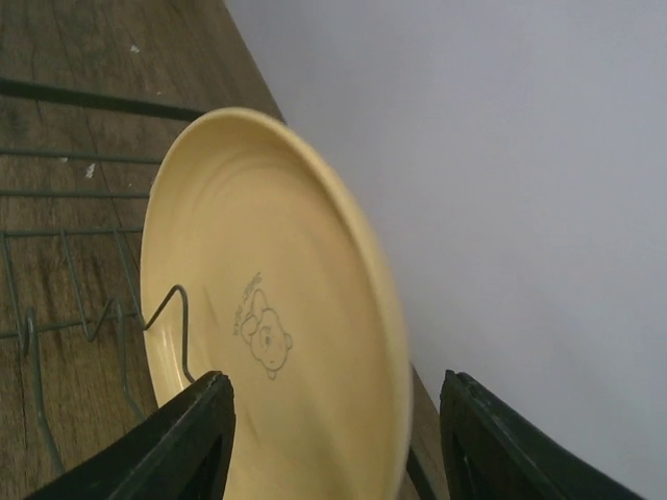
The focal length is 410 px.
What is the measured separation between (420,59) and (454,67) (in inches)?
1.45

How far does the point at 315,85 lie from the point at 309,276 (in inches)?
13.77

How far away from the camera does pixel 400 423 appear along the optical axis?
0.375 feet

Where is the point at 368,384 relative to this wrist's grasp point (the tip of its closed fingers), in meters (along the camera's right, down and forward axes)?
(0.012, 0.015, 0.054)

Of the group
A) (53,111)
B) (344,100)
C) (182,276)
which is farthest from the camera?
(344,100)

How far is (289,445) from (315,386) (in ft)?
0.11

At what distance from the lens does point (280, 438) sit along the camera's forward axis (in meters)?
0.19

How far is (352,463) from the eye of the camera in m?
0.15

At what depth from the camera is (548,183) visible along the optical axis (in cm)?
29.3

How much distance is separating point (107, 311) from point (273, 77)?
375 mm

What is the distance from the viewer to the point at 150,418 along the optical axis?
0.226 ft

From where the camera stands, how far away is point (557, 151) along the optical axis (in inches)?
11.29

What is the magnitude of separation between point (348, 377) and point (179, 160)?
13.5cm

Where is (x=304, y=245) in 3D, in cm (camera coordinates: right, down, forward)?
(-1.1, -0.2, 17.6)

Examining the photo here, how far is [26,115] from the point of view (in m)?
0.31

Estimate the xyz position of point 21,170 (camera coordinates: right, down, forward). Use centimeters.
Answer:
(-21.6, -5.6, 28.0)

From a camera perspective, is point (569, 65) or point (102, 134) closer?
point (569, 65)

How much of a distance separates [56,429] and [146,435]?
0.20 metres

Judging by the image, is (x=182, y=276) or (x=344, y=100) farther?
(x=344, y=100)

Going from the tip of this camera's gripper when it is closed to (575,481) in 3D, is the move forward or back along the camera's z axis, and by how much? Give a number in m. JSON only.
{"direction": "back", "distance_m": 0.044}

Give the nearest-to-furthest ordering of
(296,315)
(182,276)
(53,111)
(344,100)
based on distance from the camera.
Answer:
1. (296,315)
2. (182,276)
3. (53,111)
4. (344,100)

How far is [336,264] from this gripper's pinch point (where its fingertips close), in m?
0.07

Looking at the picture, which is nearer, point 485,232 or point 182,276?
point 182,276

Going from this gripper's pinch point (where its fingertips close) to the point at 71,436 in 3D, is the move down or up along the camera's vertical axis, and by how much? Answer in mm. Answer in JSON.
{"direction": "down", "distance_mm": 66}

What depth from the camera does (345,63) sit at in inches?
16.77

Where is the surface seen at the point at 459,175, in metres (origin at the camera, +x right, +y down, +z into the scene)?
(0.108, -0.063, 0.345)

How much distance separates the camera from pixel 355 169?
0.43m
